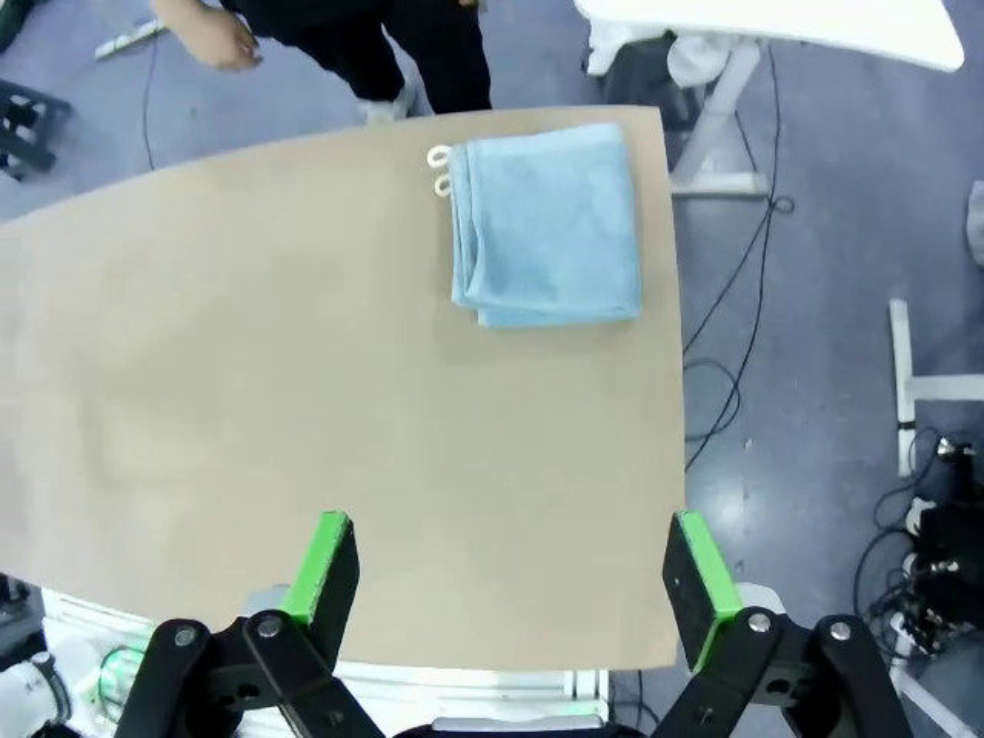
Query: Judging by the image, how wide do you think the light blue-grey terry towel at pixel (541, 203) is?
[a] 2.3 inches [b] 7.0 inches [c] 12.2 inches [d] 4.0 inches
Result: [b] 7.0 inches
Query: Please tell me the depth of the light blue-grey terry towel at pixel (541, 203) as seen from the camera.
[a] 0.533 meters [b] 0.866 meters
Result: [a] 0.533 meters
